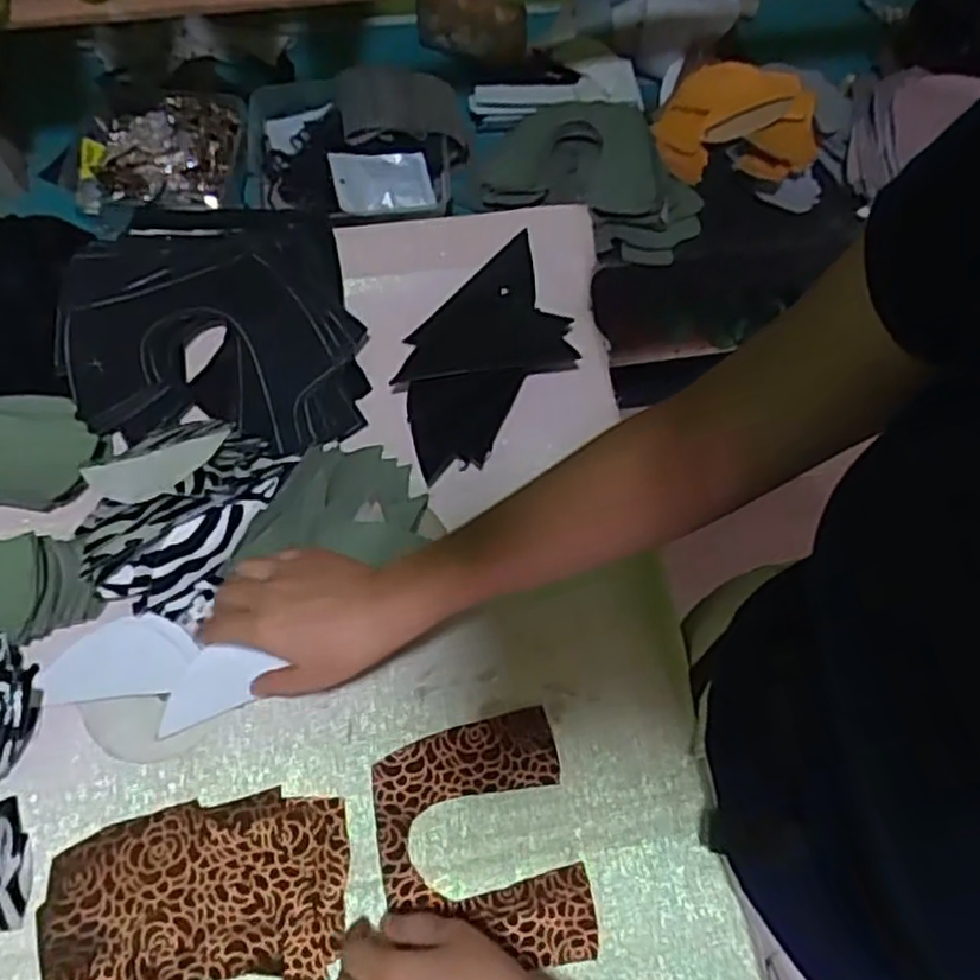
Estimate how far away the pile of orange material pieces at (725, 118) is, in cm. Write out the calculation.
Edge pixels: (652, 127), (814, 128)
Physical size ≈ 17.8 cm
Size in pixels = sqrt((814 - 652)^2 + (128 - 127)^2) = 162 px
Focal length ≈ 830 px
Depth = focal length * physical size / size in pixels = 830 * 17.8 / 162 = 91.2 cm
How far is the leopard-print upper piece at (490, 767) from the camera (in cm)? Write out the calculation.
Edge pixels: (468, 723), (528, 966)
Physical size ≈ 15.6 cm
Size in pixels = sqrt((528 - 468)^2 + (966 - 723)^2) = 250 px
Depth = focal length * physical size / size in pixels = 830 * 15.6 / 250 = 51.8 cm
